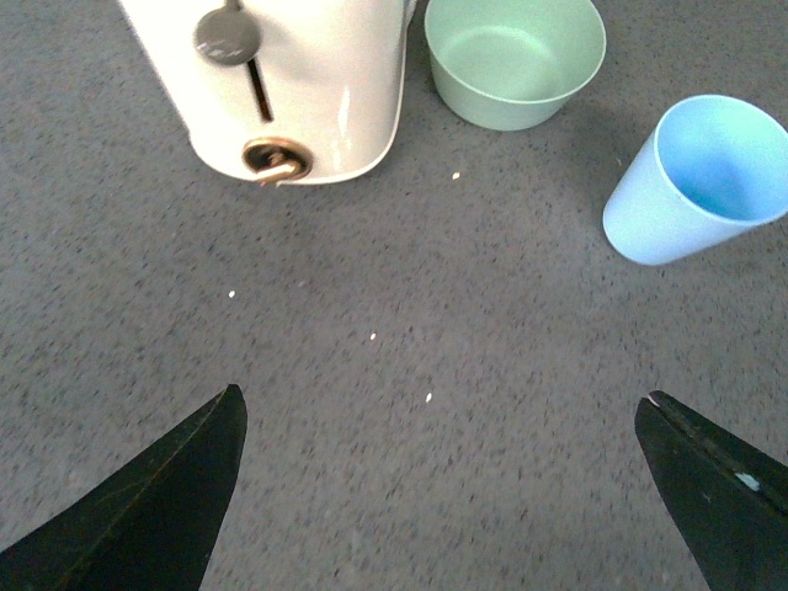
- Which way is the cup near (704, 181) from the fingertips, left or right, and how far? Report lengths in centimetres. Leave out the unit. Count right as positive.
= +18.5
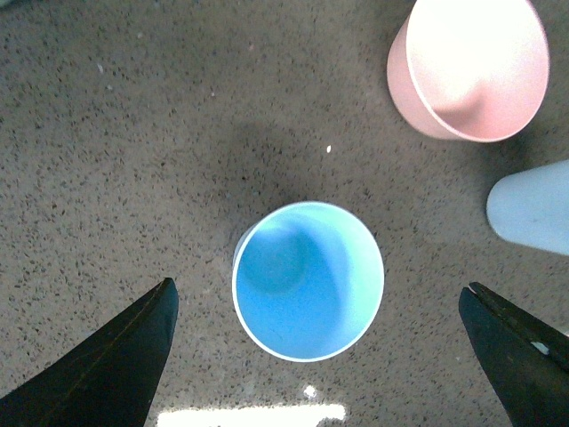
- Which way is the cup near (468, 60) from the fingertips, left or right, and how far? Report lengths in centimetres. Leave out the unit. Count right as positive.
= +13.9
